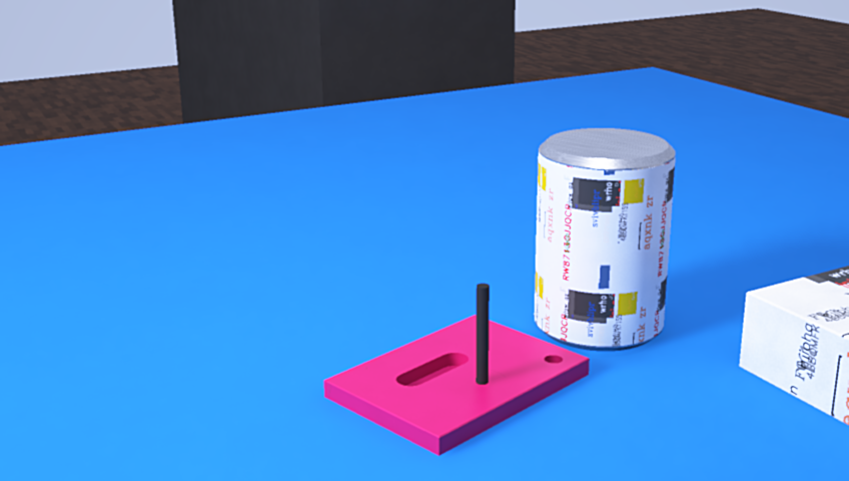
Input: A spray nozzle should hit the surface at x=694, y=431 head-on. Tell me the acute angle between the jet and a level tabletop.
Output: around 90 degrees
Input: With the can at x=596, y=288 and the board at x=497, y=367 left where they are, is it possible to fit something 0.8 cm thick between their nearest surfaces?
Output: yes
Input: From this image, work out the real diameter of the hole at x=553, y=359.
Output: around 1.0 cm
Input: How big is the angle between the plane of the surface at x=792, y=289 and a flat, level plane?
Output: around 0 degrees
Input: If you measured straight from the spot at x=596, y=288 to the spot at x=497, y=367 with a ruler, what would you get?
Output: around 7.1 cm
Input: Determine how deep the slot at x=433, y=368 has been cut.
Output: around 0.8 cm
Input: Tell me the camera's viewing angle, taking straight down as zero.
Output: around 70 degrees
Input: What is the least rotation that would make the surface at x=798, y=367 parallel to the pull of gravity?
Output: around 0 degrees
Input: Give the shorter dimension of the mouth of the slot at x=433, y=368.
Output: around 1.5 cm
